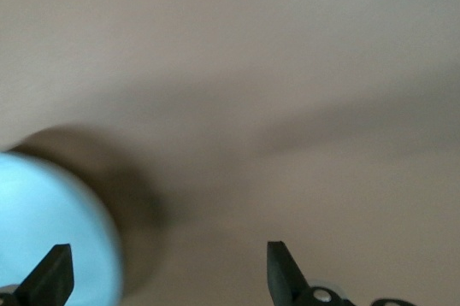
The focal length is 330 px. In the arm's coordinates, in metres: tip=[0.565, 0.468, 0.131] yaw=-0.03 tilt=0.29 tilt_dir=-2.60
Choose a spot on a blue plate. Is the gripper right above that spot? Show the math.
Blue plate: pixel (13, 244)
Going straight down, the gripper lands at: (217, 155)
Gap right in the image: about -0.199 m
Gap up in the image: about -0.099 m
Image right, in the arm's axes = (cos(yaw), sin(yaw)) = (cos(-0.03), sin(-0.03)) = (1.000, -0.030)
Image up, in the arm's axes = (-sin(yaw), cos(yaw)) = (0.030, 1.000)
Move = gap right * image right + gap up * image up = -0.199 * (1.000, -0.030) + (-0.099) * (0.030, 1.000) = (-0.202, -0.093) m
Goal = tip + move = (0.565, 0.468) + (-0.202, -0.093) = (0.363, 0.375) m
Length of the move = sqrt((-0.202)^2 + (-0.093)^2) = 0.222 m
Lined up (within 0.02 m)? 0.222 >= 0.02, so no
